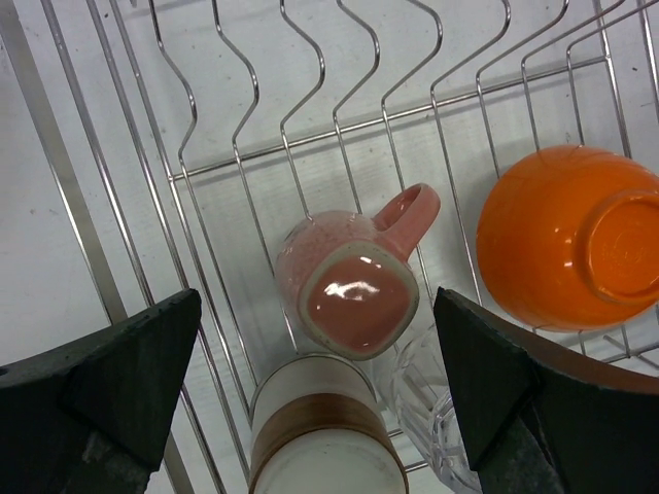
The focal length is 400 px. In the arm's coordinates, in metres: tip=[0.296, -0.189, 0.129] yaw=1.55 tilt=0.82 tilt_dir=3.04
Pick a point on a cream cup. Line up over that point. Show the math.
Cream cup: at (327, 432)
Where the gripper would land: (313, 314)
Offset right in the image ≈ 0.006 m
Offset up in the image ≈ -0.051 m
Image right, in the arm's axes = (cos(yaw), sin(yaw)) = (cos(1.55), sin(1.55)) = (0.021, 1.000)
Image up, in the arm's axes = (-sin(yaw), cos(yaw)) = (-1.000, 0.021)
Move = offset right · image right + offset up · image up = 0.006 · (0.021, 1.000) + (-0.051) · (-1.000, 0.021) = (0.051, 0.005) m
Target = tip + move = (0.296, -0.189) + (0.051, 0.005) = (0.347, -0.184) m
Distance to move = √(0.051² + 0.005²) = 0.051 m
Lined up before the move (within 0.02 m)? 0.051 ≥ 0.02, so no
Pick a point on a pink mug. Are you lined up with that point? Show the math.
Pink mug: at (350, 283)
Where the gripper would land: (313, 314)
Offset right in the image ≈ 0.014 m
Offset up in the image ≈ 0.012 m
Image right, in the arm's axes = (cos(yaw), sin(yaw)) = (cos(1.55), sin(1.55)) = (0.021, 1.000)
Image up, in the arm's axes = (-sin(yaw), cos(yaw)) = (-1.000, 0.021)
Move = offset right · image right + offset up · image up = 0.014 · (0.021, 1.000) + 0.012 · (-1.000, 0.021) = (-0.012, 0.014) m
Target = tip + move = (0.296, -0.189) + (-0.012, 0.014) = (0.284, -0.175) m
Distance to move = √((-0.012)² + 0.014²) = 0.018 m
Lined up (within 0.02 m)? 0.018 < 0.02, so yes
